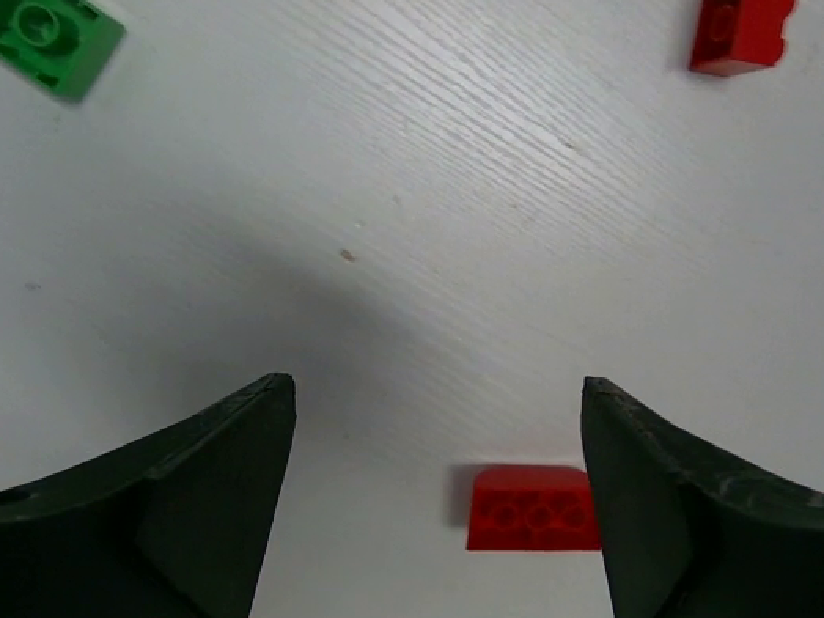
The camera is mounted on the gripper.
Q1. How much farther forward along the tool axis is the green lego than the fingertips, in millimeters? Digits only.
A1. 122

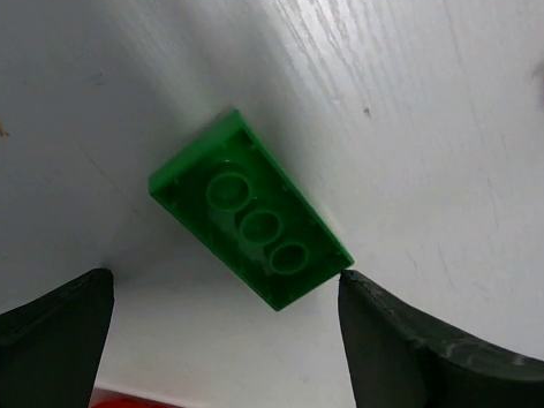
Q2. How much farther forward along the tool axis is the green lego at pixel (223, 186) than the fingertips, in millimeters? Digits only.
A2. 9

